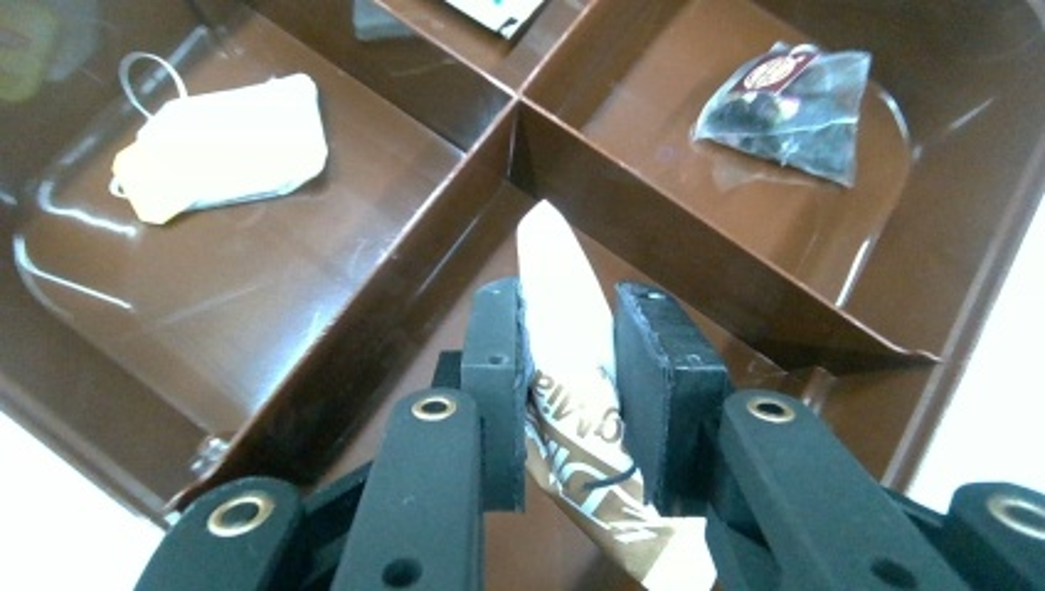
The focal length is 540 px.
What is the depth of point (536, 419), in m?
0.09
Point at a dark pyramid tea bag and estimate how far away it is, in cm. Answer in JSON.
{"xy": [789, 109], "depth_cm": 17.8}
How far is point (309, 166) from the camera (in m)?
0.17
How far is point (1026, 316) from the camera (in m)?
0.19
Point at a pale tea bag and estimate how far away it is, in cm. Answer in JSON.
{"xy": [223, 146], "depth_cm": 17.3}
